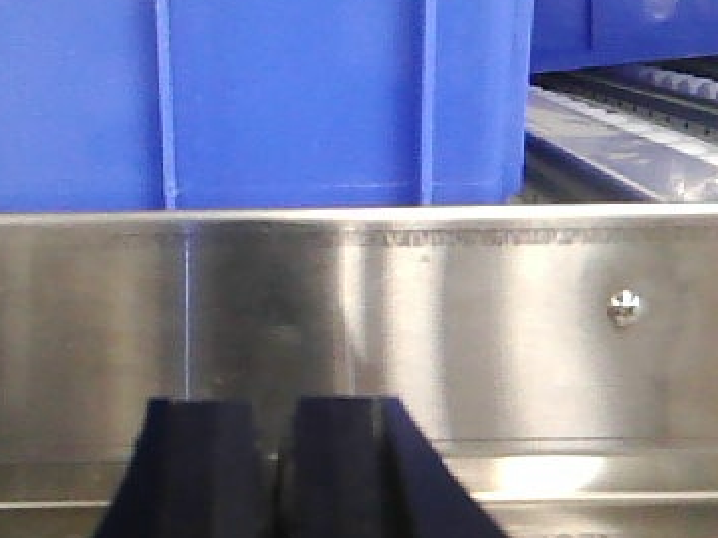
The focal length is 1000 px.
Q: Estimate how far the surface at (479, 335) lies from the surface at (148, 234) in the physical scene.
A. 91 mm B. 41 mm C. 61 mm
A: A. 91 mm
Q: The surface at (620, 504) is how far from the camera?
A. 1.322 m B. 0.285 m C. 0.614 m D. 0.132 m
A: B. 0.285 m
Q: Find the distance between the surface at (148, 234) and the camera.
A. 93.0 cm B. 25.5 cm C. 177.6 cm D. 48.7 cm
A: B. 25.5 cm
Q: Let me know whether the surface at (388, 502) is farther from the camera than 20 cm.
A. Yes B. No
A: B. No
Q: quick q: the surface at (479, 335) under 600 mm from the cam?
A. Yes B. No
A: A. Yes
